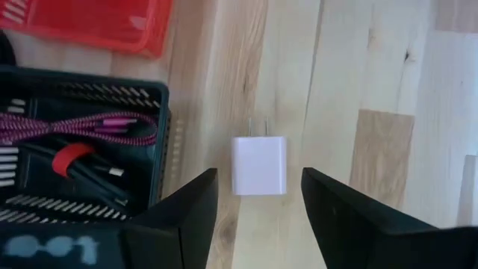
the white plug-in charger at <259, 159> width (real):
1.5 in.
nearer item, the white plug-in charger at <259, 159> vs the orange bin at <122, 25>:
The white plug-in charger.
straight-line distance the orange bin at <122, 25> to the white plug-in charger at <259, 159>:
6.5 in.
